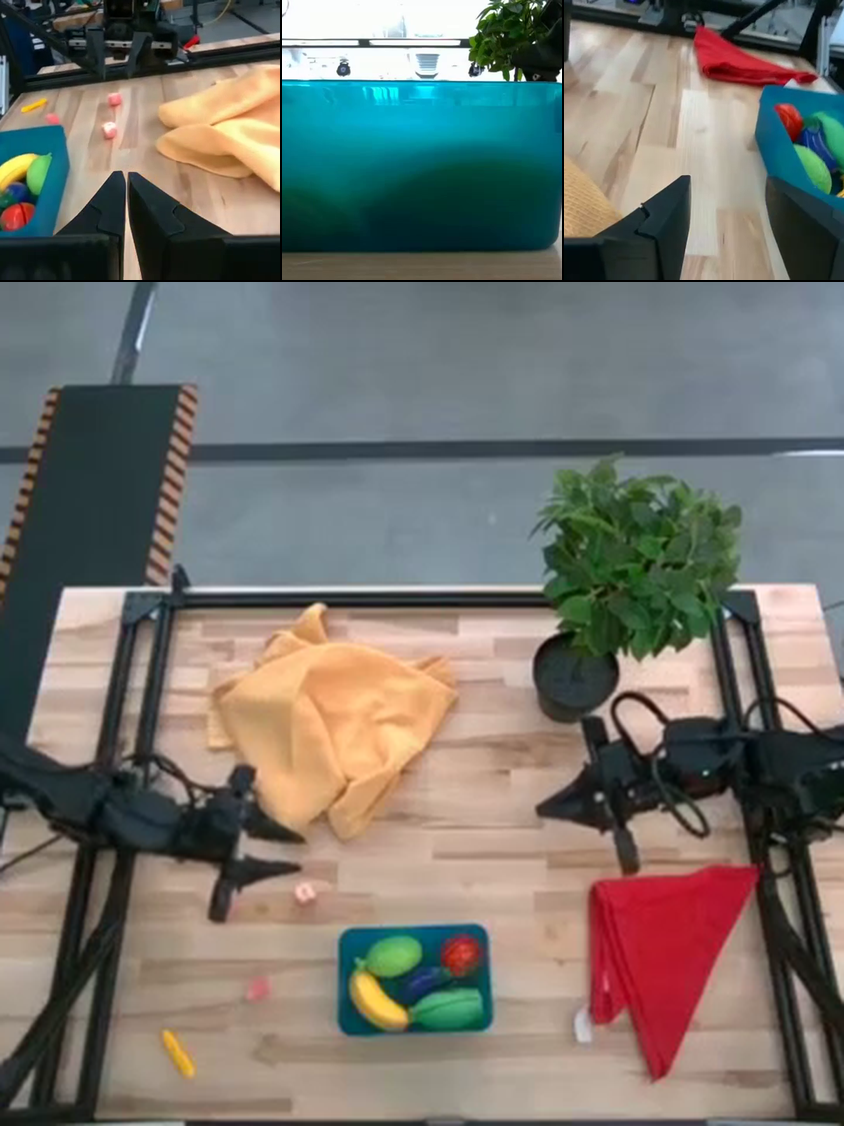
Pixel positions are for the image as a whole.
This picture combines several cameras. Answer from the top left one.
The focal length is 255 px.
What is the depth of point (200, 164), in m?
0.35
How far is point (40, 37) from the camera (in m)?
0.61
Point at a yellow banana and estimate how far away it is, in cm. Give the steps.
Location: (12, 169)
Edges: (8, 160), (20, 179)
Size in pixels = √((20 - 8)² + (179 - 160)²) = 22 px
Physical size ≈ 3.2 cm
Depth = focal length · physical size / size in pixels = 255 · 3.2 / 22 = 37.1 cm
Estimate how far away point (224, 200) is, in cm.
30.3
